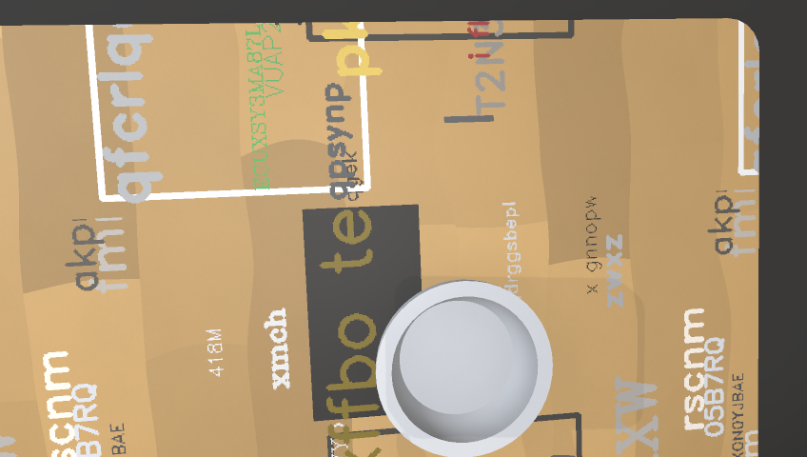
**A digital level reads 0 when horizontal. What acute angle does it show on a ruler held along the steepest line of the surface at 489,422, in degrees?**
74

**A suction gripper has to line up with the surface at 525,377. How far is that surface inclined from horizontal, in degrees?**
75

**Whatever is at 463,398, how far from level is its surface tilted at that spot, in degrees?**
0

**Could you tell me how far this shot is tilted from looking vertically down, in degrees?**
8

